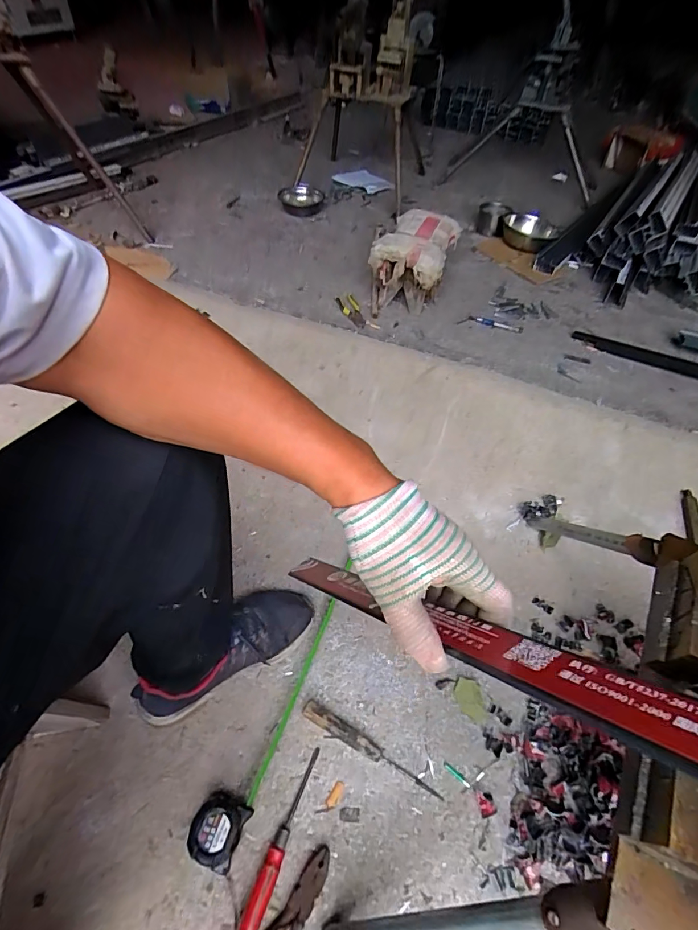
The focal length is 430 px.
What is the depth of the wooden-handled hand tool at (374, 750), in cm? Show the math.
Edges: (304, 705), (443, 799)
Actual size across the line of sight ~ 24.1 cm
Apparent size = sqrt((443 - 304)**2 + (799 - 705)**2) = 168 px
Depth = focal length * actual size / apparent size = 430 * 24.1 / 168 = 61.7 cm
